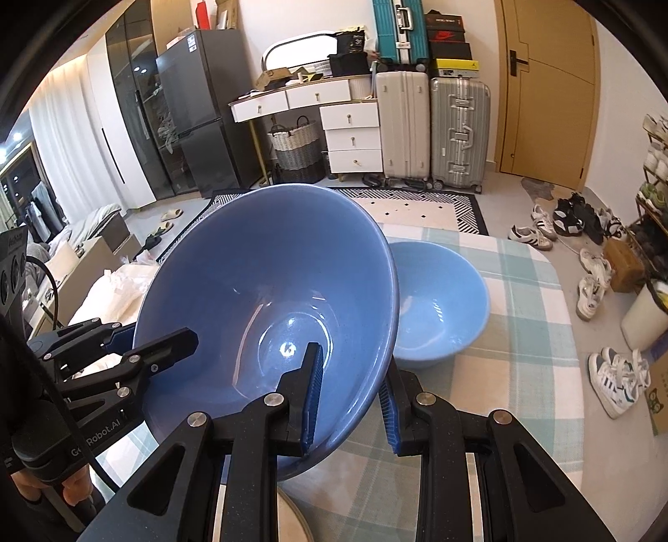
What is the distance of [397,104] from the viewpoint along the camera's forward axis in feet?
3.969

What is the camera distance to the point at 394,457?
0.769 feet

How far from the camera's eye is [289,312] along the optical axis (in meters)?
0.199

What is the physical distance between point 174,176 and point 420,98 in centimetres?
243.7

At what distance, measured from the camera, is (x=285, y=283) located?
0.646ft

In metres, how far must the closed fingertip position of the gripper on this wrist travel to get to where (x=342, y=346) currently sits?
0.038

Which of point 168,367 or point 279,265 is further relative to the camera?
point 279,265

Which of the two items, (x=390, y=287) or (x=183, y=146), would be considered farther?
(x=183, y=146)

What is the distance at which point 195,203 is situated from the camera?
2059mm

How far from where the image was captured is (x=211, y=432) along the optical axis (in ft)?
0.209

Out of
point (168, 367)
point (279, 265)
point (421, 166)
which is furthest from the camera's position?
point (421, 166)

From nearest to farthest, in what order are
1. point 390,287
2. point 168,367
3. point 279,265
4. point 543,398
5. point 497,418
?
point 497,418 → point 390,287 → point 168,367 → point 279,265 → point 543,398

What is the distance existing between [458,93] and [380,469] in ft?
5.466

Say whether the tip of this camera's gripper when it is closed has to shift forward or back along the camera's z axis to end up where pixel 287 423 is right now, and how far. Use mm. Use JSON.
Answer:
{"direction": "back", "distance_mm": 57}

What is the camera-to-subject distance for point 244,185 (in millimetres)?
1919

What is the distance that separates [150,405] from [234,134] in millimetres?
2114

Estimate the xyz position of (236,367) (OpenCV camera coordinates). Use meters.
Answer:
(-0.086, 0.062, 0.181)

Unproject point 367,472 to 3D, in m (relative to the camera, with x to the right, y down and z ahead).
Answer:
(0.023, 0.201, 0.226)

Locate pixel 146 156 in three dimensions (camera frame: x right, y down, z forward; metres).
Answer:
(-2.200, -1.465, 1.884)

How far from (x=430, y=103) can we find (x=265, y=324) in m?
1.605

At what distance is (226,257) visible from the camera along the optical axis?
18.0 centimetres

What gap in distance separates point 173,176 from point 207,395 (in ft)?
9.496

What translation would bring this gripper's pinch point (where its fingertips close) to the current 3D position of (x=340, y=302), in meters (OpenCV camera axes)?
(-0.005, -0.027, 0.047)

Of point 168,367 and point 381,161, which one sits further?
point 381,161

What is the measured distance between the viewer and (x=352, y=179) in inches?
70.83

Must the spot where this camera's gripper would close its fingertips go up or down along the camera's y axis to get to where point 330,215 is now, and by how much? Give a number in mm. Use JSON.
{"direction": "up", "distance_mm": 83}

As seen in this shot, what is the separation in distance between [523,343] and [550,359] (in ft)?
0.176
